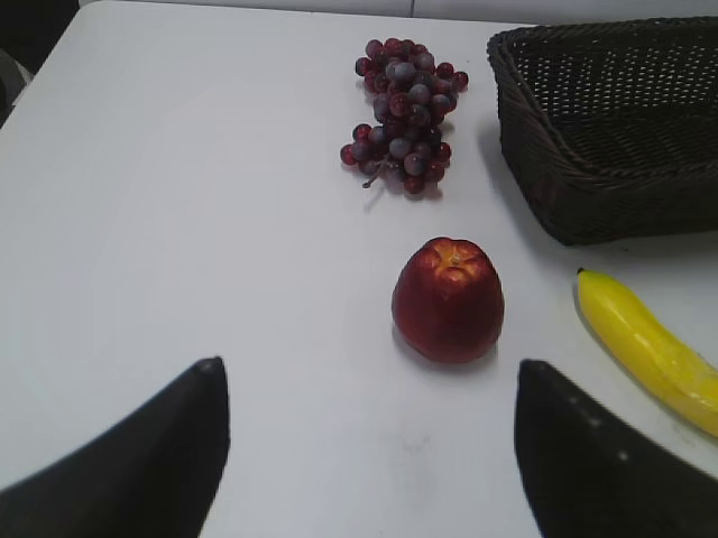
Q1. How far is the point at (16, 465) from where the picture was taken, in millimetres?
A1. roughly 318 millimetres

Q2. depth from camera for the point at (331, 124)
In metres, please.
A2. roughly 0.543 metres

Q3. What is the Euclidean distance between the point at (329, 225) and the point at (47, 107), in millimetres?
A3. roughly 295 millimetres

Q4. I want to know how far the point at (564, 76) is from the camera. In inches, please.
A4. roughly 20.0 inches

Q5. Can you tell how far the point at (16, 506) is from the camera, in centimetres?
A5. roughly 6.7 centimetres

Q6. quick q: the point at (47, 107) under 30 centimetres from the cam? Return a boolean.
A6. false

